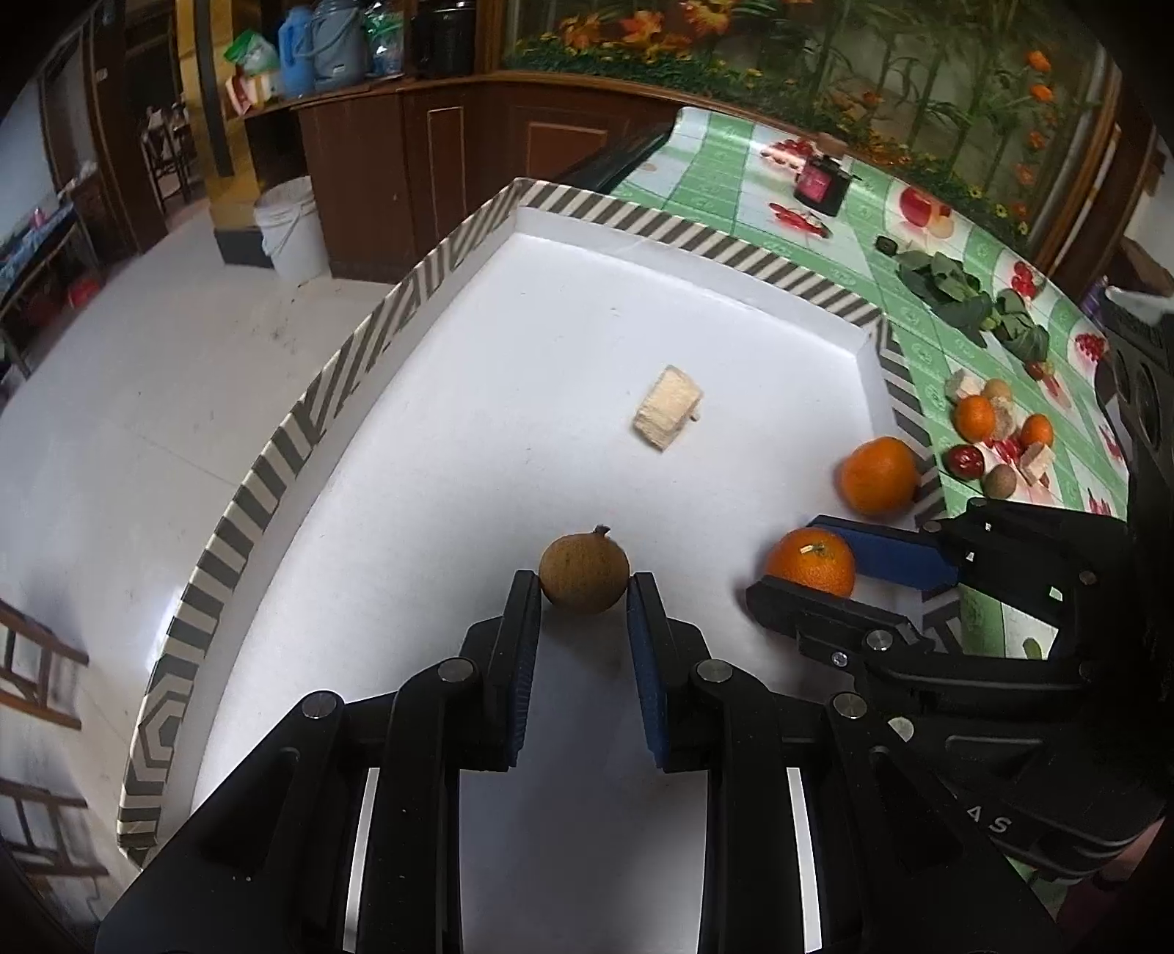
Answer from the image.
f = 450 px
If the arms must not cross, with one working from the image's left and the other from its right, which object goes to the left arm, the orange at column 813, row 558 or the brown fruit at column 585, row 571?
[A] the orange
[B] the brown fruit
B
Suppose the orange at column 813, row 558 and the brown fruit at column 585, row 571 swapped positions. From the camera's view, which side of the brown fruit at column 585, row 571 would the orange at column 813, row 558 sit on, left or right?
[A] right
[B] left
B
